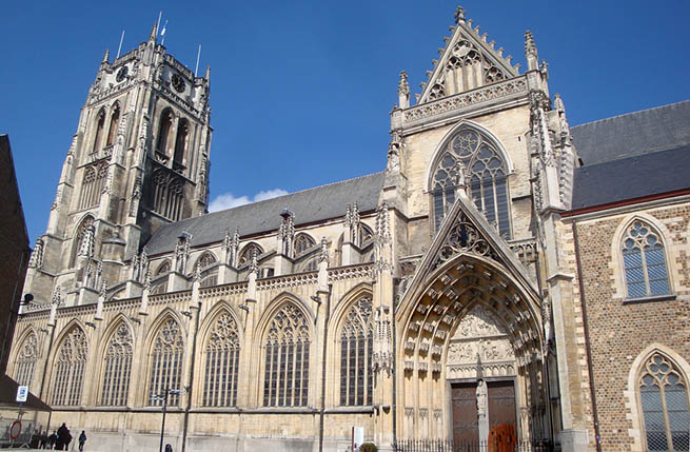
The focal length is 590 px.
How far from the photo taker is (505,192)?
63.0ft

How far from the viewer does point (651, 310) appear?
1296 cm

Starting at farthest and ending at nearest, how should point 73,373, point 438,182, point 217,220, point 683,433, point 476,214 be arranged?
point 217,220 → point 73,373 → point 438,182 → point 476,214 → point 683,433

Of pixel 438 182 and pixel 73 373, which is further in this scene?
pixel 73 373

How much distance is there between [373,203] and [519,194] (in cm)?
846

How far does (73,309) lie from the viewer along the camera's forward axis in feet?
90.8

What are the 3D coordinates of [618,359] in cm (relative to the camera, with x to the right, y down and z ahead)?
(605, 296, 1302)

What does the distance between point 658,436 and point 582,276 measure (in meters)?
3.75

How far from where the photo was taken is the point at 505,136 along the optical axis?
19578 mm

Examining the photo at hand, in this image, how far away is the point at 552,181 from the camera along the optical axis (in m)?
15.3

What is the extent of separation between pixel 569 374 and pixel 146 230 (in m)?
29.6

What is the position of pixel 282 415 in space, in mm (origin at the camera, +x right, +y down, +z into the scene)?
(-2056, 6272, 19484)

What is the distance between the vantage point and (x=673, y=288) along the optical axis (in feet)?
42.2

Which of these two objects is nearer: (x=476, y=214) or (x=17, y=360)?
(x=476, y=214)

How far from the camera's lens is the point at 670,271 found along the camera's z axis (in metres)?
13.0

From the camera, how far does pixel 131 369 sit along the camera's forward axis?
24.5 meters

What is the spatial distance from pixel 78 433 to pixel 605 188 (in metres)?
22.6

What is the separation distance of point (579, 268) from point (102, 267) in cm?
2624

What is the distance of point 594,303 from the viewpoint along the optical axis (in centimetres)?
1366

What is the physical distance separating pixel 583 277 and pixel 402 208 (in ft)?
24.7

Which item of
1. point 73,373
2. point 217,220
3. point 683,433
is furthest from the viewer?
point 217,220

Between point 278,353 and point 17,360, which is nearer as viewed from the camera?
point 278,353

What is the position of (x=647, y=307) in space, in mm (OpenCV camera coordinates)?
(6696, 1797, 13047)
